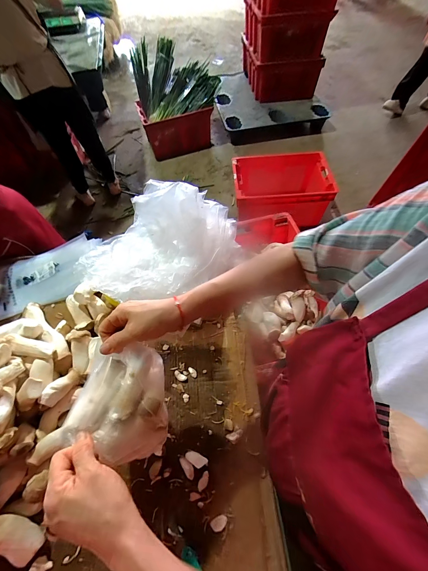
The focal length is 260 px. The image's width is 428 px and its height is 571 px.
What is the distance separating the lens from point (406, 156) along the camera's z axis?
1.346 metres

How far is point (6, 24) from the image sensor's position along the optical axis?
3.399ft

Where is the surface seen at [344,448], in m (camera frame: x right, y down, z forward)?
(0.121, 0.151, 0.238)

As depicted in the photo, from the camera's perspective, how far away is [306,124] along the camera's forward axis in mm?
2148

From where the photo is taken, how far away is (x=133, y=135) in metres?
2.316

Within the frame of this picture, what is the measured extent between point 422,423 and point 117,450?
12.24 inches

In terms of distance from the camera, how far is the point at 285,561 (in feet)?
1.295

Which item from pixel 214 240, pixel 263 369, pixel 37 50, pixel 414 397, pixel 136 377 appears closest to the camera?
pixel 414 397

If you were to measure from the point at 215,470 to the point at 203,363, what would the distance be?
18.5cm

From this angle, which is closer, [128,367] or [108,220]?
[128,367]

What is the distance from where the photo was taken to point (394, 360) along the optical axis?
22.4 centimetres

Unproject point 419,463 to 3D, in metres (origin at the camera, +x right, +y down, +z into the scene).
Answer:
(0.149, 0.130, 0.187)

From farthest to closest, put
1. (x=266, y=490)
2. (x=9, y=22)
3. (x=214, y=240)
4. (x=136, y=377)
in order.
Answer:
(x=9, y=22) → (x=214, y=240) → (x=266, y=490) → (x=136, y=377)

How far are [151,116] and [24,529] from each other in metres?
2.344

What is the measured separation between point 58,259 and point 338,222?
661mm

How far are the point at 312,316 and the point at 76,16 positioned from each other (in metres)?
2.409

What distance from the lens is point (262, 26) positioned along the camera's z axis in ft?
6.029

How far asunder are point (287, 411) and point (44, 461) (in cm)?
40.0

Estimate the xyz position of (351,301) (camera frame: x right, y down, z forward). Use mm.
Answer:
(151, 17, 282)

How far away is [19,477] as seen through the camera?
0.421 meters

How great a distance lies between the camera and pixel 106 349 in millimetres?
336

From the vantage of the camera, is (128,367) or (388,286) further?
(128,367)

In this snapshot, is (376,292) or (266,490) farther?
(266,490)
